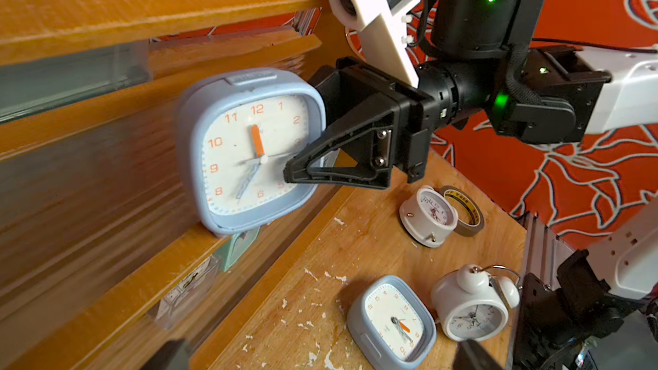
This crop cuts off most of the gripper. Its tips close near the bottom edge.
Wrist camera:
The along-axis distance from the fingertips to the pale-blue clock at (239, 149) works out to 13.7cm.
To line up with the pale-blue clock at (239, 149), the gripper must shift left.
